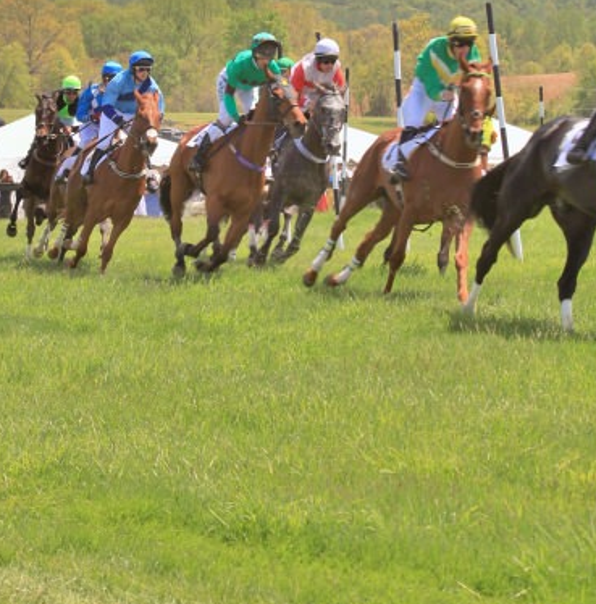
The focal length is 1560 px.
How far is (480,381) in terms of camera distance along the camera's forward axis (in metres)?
11.0

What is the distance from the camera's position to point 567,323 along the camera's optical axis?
1389 centimetres

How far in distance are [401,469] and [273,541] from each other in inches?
49.8

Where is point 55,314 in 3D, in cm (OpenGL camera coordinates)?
(-241, -12, -1548)

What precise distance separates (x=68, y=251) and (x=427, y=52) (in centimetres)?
836

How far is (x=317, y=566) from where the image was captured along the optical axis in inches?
286

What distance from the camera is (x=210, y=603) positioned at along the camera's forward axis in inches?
261

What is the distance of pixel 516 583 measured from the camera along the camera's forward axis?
6.77m

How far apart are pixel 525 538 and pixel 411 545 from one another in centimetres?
53

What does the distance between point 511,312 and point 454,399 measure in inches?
187

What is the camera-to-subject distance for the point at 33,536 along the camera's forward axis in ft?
25.6

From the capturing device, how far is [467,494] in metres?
8.02

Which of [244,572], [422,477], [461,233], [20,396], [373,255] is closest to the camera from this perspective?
[244,572]

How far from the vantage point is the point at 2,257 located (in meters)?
24.0

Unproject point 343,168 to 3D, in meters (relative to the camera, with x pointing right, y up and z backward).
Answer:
(0.94, 2.78, -32.48)

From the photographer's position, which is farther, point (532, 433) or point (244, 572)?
point (532, 433)

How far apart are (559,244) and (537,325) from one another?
10.6m

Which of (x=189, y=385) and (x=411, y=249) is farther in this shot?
(x=411, y=249)

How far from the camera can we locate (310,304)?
16.0 meters

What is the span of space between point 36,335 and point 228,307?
7.22ft

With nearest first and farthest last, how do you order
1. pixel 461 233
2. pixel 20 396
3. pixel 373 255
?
pixel 20 396, pixel 461 233, pixel 373 255

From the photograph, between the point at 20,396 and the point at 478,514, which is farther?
the point at 20,396

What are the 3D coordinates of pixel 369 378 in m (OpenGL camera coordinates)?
(0.52, -0.56, -11.33)
